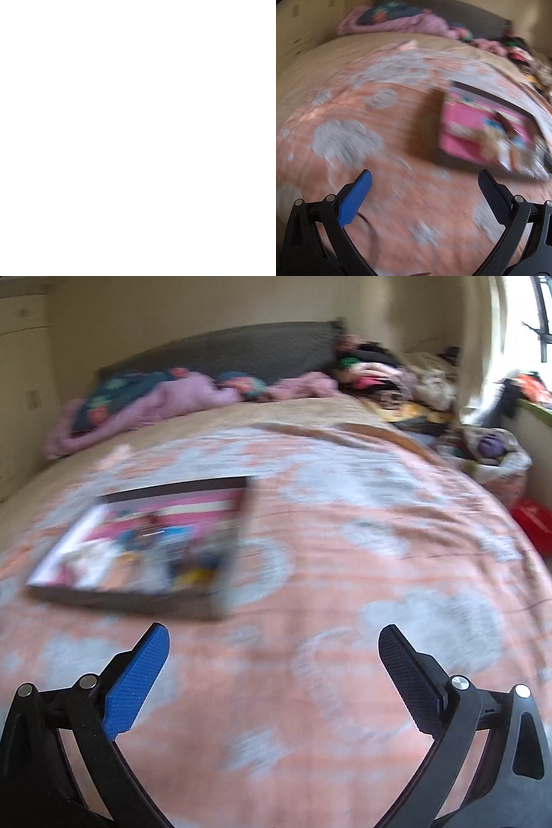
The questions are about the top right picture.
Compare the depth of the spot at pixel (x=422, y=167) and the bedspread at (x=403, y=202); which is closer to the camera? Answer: The bedspread at (x=403, y=202), by the look of it.
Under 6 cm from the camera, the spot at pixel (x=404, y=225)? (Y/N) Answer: N
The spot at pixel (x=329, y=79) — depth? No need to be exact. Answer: Roughly 33 cm.
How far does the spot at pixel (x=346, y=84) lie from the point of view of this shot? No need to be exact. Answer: Looks like 31 cm.
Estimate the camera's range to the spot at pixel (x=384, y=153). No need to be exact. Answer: Close to 20 cm.
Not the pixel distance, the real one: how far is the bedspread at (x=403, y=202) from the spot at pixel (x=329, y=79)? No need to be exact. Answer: About 42 cm.
